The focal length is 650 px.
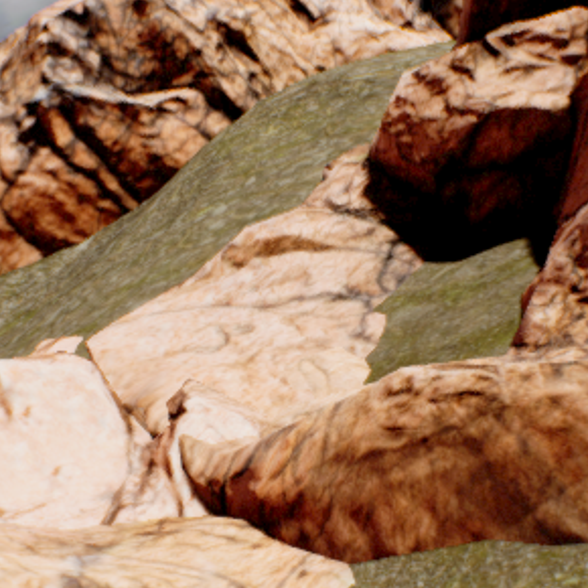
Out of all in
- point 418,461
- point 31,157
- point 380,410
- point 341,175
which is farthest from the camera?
point 31,157

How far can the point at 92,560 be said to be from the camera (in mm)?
7546

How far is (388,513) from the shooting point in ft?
24.6

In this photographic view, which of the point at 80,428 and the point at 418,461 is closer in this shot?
the point at 418,461

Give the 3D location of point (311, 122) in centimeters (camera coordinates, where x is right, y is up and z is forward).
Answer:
(83, 870, 3481)

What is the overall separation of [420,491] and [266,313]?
9.32 meters

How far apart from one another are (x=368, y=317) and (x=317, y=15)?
147 ft

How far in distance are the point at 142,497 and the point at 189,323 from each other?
634cm

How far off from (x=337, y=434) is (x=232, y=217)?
1822 cm

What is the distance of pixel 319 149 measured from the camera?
1189 inches

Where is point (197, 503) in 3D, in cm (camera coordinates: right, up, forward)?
(-154, -335, 994)

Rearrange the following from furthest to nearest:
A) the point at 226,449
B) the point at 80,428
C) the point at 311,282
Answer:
the point at 311,282, the point at 80,428, the point at 226,449

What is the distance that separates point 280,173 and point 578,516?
24.4 meters

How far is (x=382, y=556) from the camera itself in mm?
7467

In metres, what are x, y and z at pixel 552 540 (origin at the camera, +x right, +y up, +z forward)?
(2.50, -2.40, 6.13)

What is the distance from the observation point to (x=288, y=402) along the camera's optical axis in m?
12.1

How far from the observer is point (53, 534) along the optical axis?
8.91 meters

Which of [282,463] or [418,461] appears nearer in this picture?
[418,461]

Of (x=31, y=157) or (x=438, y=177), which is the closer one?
(x=438, y=177)

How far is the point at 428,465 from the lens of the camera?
23.9 ft

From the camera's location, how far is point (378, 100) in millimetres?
34212

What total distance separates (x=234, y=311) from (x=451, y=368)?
8951 mm

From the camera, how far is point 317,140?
3153 centimetres
